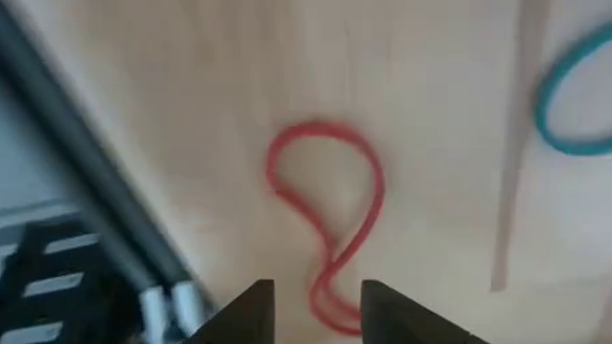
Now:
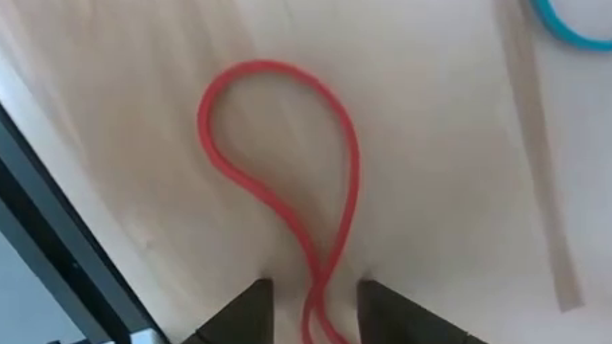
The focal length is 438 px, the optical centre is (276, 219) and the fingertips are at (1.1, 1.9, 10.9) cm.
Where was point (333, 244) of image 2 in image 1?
[347, 246]
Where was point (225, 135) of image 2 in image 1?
[284, 169]
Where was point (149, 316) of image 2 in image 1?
[190, 271]
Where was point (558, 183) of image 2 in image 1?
[515, 224]
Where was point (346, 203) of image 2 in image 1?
[364, 222]
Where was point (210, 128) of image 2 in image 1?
[272, 163]
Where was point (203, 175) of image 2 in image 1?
[259, 192]
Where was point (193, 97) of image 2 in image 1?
[263, 141]
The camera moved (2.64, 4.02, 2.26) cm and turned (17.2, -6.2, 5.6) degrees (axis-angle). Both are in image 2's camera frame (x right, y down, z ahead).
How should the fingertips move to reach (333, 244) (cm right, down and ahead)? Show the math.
Match in image 1: (347, 246)
Lens distortion: small
Corrected for the turn = (347, 246) rotated by (-17.2, 6.2, -5.6) degrees = (413, 377)
Parallax in y = 377 - 244 = 133 px
Pixels from centre = 377 - 219 = 158 px
Depth = (focal length · move down - pixels from centre · move ahead) / parallax = (438 · 4.02 - 158 · 2.26) / 133 = (1760.76 - 357.08) / 133 = 1403.68 / 133 = 10.6 cm
Right of the camera = (x - centre x) · depth / focal length = (333 - 276) · 10.6 / 438 = 1.4 cm
Down from the camera = (y - centre y) · depth / focal length = (244 - 219) · 10.6 / 438 = 0.6 cm
From the fingertips = (right, down, depth) - fingertips = (1.4, 0.6, 10.6) - (1.1, 1.9, 10.9) = (0.3, -1.3, -0.3) cm
Between the fingers? maybe
